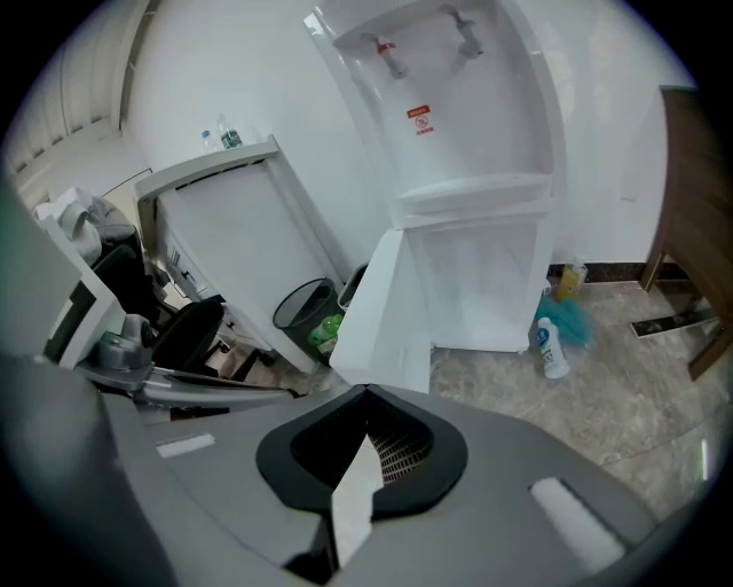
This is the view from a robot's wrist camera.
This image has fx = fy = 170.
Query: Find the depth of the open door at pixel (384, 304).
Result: 16.6 centimeters
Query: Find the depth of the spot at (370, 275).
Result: 21.4 centimeters
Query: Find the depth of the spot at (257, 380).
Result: 70.0 centimeters
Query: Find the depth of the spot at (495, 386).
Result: 35.1 centimeters
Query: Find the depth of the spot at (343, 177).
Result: 50.0 centimeters
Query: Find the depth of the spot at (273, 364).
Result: 73.7 centimeters
